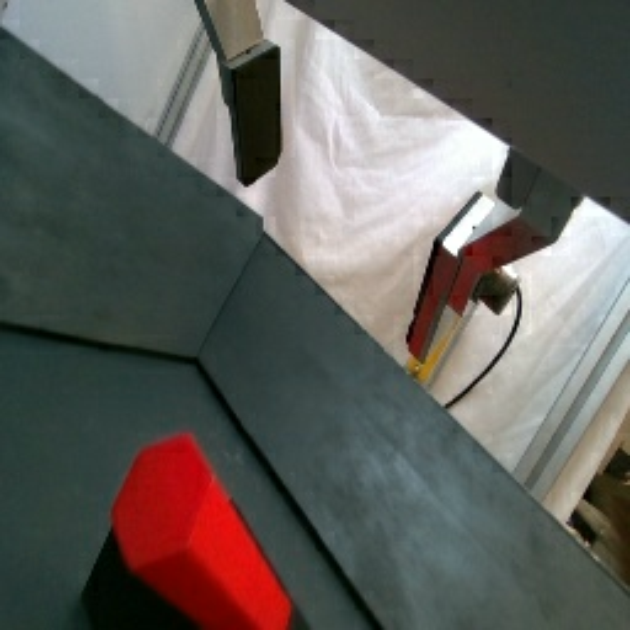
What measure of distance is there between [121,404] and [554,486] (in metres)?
0.497

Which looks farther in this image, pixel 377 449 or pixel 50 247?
pixel 377 449

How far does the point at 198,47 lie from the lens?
913mm

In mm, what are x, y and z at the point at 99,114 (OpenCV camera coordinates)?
(-230, -169, 422)

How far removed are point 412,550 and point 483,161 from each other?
0.442 metres

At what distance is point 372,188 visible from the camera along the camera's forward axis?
2.174 feet

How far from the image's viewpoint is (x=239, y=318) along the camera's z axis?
547 mm

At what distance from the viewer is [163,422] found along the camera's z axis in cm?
38.5

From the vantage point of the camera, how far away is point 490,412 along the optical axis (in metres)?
0.538

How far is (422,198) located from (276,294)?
0.850 ft

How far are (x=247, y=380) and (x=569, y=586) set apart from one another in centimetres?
37.8

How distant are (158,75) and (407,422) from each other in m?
0.870

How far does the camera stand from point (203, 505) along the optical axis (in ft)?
0.466

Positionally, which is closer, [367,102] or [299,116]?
[367,102]

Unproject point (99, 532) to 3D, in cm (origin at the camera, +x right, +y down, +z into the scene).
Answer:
(-13.8, 10.7, 25.3)

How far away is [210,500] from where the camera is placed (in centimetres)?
14.5

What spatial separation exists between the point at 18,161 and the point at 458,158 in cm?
57.3

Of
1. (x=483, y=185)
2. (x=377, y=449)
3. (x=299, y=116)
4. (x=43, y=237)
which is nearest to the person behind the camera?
(x=43, y=237)

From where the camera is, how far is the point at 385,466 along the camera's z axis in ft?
1.420

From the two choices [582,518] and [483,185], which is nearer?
[483,185]

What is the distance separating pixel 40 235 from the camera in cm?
35.9

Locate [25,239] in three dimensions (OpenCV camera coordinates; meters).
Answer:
(-0.257, -0.053, 0.348)

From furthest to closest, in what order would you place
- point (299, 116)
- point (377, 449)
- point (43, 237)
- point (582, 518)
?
point (582, 518)
point (299, 116)
point (377, 449)
point (43, 237)
